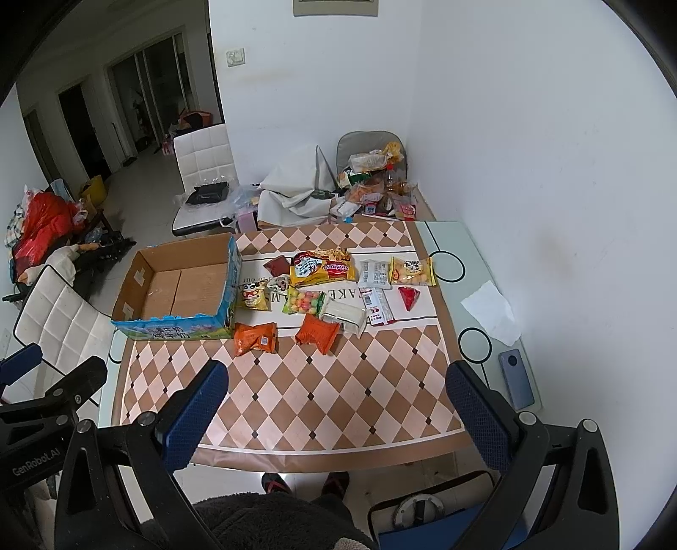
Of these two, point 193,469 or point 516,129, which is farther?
point 193,469

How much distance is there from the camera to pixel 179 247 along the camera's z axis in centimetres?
64.1

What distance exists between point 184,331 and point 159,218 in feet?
7.15

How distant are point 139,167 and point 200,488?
428.2 centimetres

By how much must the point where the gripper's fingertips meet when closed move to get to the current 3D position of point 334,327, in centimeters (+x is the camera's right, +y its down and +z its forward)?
(-0.5, 5.1, 45.0)

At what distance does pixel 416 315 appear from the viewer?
63.0cm

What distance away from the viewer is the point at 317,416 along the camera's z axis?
488mm

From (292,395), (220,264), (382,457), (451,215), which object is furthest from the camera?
(451,215)

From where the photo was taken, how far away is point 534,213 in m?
0.49

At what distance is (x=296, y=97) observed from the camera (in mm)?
1049

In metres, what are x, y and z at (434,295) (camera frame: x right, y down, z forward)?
(0.261, 0.022, 0.665)

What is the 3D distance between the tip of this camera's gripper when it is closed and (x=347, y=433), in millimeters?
425

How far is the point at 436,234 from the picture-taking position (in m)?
0.81

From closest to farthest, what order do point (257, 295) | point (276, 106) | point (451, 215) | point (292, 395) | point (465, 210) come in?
point (292, 395) → point (257, 295) → point (465, 210) → point (451, 215) → point (276, 106)

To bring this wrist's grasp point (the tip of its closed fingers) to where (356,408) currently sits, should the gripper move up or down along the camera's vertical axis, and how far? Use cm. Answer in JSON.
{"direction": "down", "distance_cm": 21.2}

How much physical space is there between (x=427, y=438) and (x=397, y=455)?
0.241 feet

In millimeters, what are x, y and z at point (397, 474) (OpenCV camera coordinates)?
(278, 860, 954)

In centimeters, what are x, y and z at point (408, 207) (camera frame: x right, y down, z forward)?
(37.4, -41.9, 127.3)

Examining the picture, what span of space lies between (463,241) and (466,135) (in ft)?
1.27

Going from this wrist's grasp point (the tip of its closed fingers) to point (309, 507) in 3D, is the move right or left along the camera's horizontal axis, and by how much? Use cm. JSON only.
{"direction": "left", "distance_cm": 4.4}

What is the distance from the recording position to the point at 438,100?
2.708 feet

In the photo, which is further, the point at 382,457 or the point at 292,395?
the point at 292,395

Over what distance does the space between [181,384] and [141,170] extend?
398.7 cm

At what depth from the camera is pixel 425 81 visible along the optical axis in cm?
86.8

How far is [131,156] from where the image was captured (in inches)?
125.06

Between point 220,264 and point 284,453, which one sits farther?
point 220,264

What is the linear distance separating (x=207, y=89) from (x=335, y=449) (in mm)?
4391
